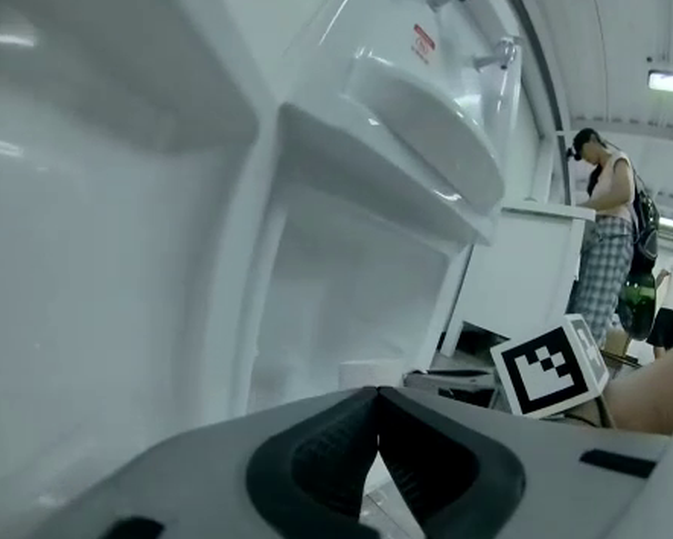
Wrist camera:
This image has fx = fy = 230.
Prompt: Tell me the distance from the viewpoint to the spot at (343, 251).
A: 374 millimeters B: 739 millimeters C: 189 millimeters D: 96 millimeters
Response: A

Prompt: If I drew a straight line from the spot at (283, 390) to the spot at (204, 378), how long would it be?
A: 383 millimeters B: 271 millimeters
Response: B

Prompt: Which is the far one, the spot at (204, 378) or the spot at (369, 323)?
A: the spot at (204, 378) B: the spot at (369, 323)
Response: B

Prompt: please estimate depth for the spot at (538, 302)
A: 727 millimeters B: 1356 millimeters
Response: A

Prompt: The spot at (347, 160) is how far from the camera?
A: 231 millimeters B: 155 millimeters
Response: B

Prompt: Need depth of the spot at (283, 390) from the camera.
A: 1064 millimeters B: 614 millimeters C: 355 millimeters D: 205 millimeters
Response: C

